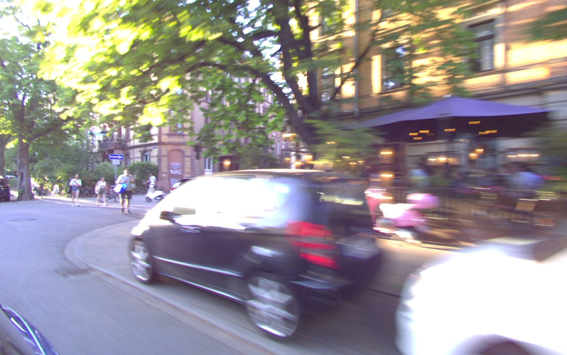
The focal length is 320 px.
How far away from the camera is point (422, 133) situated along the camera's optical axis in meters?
11.9

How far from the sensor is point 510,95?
38.5ft

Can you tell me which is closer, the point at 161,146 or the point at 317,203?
the point at 317,203

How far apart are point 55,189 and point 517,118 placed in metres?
30.5

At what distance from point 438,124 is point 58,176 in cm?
2522

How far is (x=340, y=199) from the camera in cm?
299

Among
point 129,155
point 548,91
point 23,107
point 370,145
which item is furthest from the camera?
point 129,155

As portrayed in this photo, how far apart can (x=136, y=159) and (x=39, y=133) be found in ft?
35.2

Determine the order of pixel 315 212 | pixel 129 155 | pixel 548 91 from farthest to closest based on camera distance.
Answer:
pixel 129 155 > pixel 548 91 > pixel 315 212

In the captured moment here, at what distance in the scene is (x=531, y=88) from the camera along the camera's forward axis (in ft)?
36.8

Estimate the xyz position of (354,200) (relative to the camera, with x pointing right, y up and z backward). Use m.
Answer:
(0.74, -0.23, -3.26)

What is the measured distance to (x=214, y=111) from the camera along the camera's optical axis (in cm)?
1440

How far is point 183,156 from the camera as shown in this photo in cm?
2929

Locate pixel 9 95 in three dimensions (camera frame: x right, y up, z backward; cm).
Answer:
(-1491, 434, -1719)

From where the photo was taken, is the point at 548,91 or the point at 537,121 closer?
the point at 537,121

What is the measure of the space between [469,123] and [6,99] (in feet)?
71.6

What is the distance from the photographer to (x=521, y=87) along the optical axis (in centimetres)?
1137

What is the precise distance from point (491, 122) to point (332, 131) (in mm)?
5734

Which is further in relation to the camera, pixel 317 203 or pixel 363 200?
pixel 317 203

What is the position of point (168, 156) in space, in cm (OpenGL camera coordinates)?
(-1051, 188, -2899)

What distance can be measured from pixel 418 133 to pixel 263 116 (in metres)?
6.68

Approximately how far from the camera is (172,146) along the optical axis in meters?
29.0

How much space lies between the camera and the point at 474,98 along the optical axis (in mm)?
8510
